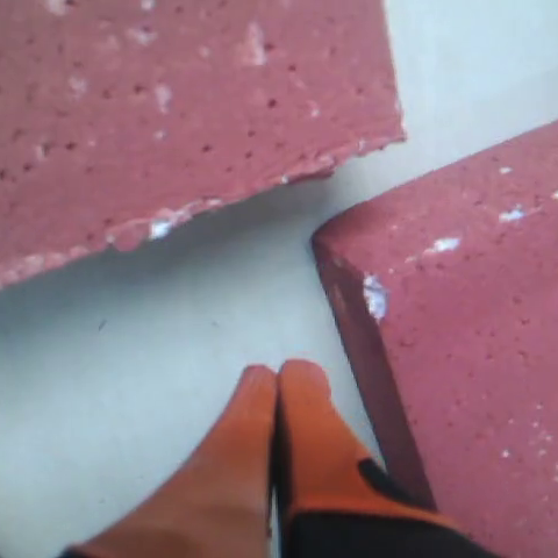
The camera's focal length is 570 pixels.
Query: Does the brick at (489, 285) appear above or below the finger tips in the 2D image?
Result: above
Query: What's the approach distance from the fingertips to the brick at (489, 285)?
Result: 20 mm
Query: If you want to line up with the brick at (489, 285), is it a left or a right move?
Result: right
